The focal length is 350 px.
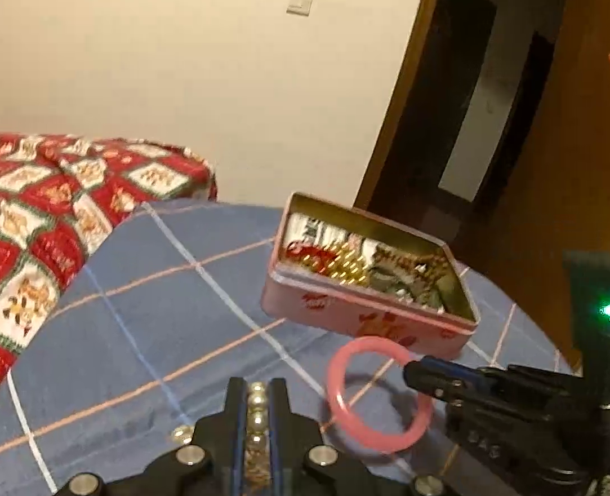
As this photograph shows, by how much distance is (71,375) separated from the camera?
6.52 inches

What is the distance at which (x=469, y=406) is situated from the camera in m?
0.146

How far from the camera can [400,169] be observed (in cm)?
302.2

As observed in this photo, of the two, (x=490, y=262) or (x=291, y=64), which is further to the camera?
(x=490, y=262)

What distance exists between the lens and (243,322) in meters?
0.262

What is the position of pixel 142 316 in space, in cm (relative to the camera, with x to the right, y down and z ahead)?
(-11.8, 4.8, 22.8)

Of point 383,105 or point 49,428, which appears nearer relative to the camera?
point 49,428

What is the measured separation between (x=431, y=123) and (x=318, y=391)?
10.055ft

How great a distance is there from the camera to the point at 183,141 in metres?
1.369

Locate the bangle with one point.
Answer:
(378, 442)

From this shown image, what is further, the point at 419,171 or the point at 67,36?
the point at 419,171

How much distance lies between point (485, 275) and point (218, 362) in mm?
1773

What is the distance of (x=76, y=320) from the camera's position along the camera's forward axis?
20.1 cm

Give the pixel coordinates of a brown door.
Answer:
[603, 141]

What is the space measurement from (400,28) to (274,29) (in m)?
0.486

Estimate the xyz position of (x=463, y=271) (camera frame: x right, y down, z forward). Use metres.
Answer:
(0.223, 0.026, 0.449)

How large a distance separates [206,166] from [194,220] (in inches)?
10.39

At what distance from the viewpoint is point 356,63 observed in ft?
3.987

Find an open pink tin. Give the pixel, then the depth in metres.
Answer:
(320,306), 0.274 metres

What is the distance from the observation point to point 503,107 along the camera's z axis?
8.735ft
